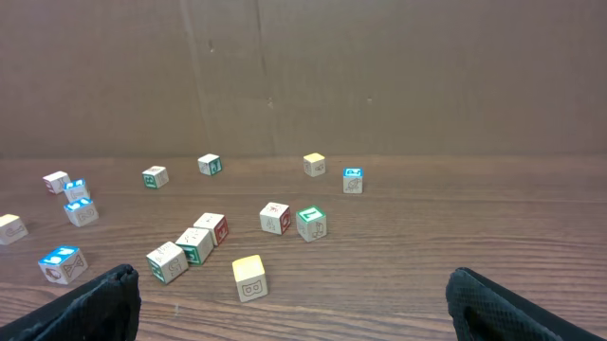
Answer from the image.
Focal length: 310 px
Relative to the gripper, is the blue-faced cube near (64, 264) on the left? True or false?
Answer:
True
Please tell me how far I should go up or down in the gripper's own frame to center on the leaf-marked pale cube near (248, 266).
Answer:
153 millimetres down
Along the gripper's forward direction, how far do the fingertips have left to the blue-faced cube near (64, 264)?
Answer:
Around 198 millimetres
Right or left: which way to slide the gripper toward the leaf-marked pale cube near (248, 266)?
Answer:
Left
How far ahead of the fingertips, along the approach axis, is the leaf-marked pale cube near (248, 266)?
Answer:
Around 176 millimetres
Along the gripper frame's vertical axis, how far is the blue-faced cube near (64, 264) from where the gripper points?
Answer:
174 millimetres down
